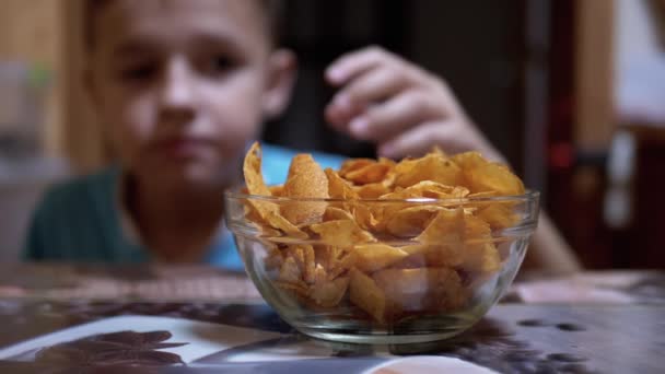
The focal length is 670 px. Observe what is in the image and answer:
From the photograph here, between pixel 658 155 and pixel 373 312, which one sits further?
pixel 658 155

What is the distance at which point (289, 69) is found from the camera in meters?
1.31

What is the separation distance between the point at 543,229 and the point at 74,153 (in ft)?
5.56

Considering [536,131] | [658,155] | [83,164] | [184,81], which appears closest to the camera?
[184,81]

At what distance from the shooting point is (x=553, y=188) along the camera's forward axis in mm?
1923

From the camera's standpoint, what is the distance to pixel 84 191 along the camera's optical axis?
1.36 m

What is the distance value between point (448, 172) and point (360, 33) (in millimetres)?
2986

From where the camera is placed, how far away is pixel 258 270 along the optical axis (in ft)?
1.40

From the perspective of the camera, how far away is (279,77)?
1.29m

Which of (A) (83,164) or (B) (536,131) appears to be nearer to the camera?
(A) (83,164)

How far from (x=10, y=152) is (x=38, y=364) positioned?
1861mm

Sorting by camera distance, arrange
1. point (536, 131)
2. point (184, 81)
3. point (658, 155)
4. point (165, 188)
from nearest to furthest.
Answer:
point (184, 81) < point (165, 188) < point (658, 155) < point (536, 131)

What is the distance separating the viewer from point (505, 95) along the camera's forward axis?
3004mm

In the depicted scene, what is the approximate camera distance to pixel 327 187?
0.42 metres

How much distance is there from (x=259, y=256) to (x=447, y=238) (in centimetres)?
12

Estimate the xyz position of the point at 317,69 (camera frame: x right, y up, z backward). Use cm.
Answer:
(-7, 58, -332)

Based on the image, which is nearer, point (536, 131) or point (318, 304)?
point (318, 304)

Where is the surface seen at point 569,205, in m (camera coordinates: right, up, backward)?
(0.63, -0.05, -1.80)

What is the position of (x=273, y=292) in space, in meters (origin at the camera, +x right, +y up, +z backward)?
(-0.04, -0.07, -0.42)

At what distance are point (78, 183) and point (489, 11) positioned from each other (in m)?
2.22

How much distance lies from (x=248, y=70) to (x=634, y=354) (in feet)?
2.73

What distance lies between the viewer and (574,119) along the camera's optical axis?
177cm

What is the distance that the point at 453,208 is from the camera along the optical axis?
0.38 meters
